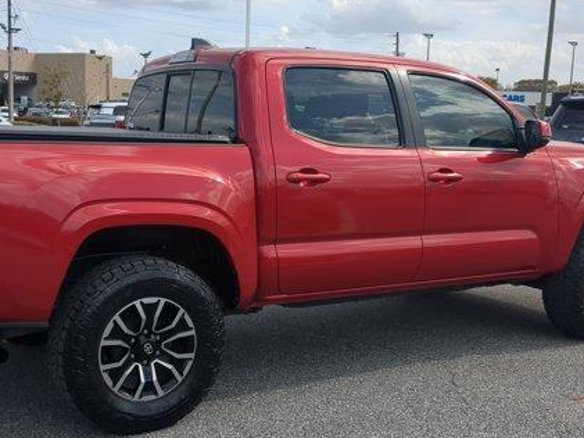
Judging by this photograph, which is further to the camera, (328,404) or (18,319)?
(328,404)

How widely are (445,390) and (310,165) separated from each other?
4.99 feet

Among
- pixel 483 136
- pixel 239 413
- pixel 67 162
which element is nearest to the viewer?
pixel 67 162

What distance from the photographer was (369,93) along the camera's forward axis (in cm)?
456

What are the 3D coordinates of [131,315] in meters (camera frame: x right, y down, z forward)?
(-0.77, 0.46, 3.68)

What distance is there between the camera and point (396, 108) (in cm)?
461

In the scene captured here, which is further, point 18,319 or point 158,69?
point 158,69

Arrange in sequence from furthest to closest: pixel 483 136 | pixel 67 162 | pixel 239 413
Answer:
1. pixel 483 136
2. pixel 239 413
3. pixel 67 162

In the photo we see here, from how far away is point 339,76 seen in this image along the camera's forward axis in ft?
14.6

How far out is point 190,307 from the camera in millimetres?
3781

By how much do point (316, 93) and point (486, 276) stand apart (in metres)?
1.68

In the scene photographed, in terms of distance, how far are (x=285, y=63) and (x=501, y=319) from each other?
2954 mm

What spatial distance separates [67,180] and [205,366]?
1.17 m

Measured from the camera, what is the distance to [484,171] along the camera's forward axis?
483cm

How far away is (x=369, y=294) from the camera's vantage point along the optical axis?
4.54m

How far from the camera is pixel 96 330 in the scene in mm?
3522

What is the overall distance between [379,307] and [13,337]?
11.2ft

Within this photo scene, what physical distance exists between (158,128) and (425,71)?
170cm

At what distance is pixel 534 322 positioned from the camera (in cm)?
602

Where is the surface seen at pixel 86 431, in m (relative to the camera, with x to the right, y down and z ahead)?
(-1.01, 1.05, 3.74)

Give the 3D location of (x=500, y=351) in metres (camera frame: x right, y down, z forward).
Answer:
(1.39, 0.89, 5.25)

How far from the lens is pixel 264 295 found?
4.16 meters

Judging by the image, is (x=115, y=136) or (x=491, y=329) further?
(x=491, y=329)
